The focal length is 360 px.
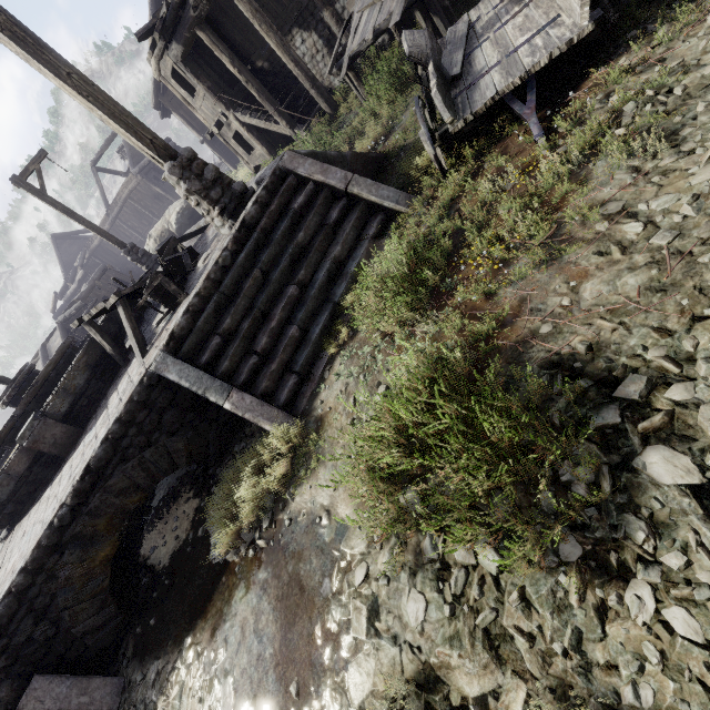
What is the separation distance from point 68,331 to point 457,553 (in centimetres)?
2830

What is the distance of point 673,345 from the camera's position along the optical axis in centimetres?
218

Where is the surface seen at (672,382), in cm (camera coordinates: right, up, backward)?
(188, -16, -210)

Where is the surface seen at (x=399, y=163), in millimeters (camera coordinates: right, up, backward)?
(784, 3340, -6195)

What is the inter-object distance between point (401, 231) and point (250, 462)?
12.5 feet

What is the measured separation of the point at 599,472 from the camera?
2127 millimetres

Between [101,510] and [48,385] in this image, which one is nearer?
[101,510]

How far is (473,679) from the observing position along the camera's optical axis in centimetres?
207

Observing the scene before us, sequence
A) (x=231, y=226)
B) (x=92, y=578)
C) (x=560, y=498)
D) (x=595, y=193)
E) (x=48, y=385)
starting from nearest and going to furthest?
(x=560, y=498) < (x=595, y=193) < (x=92, y=578) < (x=231, y=226) < (x=48, y=385)

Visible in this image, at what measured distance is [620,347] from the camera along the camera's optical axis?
238cm

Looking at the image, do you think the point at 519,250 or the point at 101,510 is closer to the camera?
the point at 519,250

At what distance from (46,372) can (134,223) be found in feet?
93.3

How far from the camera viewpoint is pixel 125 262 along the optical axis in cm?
3281

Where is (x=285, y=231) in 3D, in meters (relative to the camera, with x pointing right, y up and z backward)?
(-1.06, 1.89, -5.42)

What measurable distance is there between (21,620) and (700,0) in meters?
9.90

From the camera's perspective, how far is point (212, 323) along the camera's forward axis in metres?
5.17

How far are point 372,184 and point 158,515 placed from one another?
6.66 m

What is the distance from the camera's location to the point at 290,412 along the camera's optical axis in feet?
15.8

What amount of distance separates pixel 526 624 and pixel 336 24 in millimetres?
15169

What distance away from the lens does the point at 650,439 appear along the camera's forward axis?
2.04 metres

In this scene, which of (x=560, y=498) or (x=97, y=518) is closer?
(x=560, y=498)

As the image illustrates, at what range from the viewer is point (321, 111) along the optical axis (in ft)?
45.4

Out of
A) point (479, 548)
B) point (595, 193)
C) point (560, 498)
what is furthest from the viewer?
point (595, 193)
